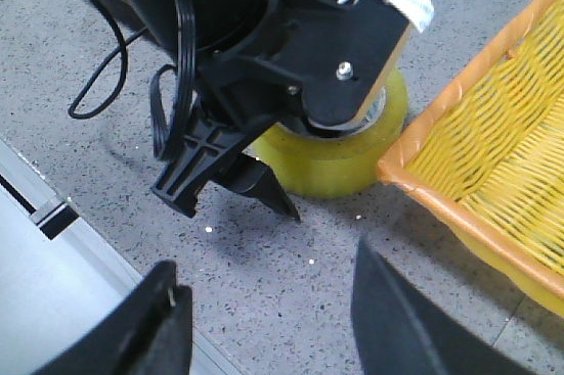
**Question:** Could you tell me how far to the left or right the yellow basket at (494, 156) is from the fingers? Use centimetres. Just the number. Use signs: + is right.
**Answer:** 15.0

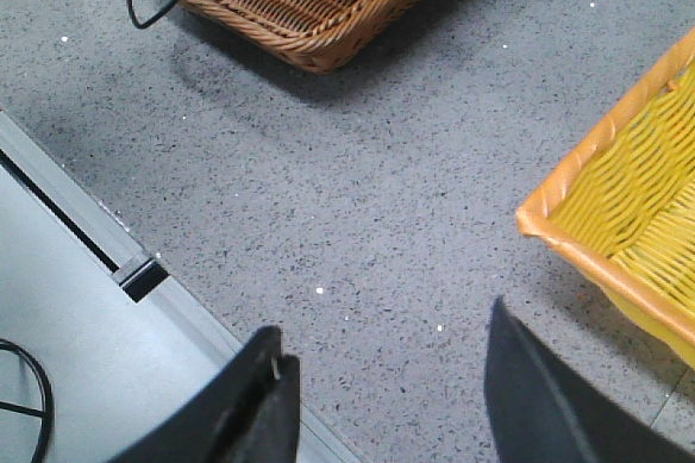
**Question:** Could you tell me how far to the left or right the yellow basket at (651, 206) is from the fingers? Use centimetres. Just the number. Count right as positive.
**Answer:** 14.9

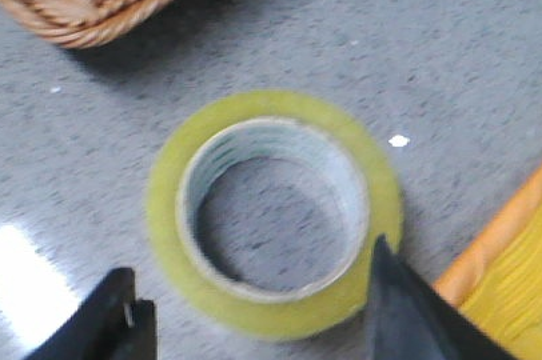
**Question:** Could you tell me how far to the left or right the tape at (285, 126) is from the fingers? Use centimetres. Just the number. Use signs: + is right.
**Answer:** 1.4

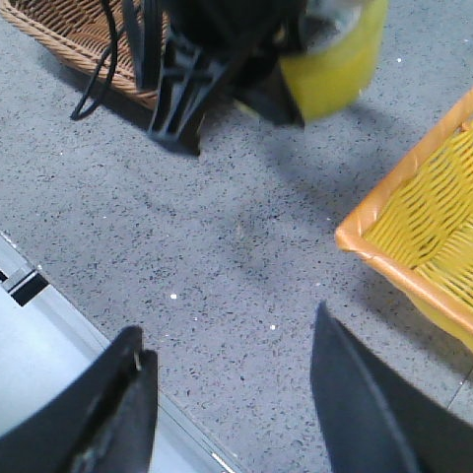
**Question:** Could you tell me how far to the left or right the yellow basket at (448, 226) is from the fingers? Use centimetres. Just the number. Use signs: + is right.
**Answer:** 14.9

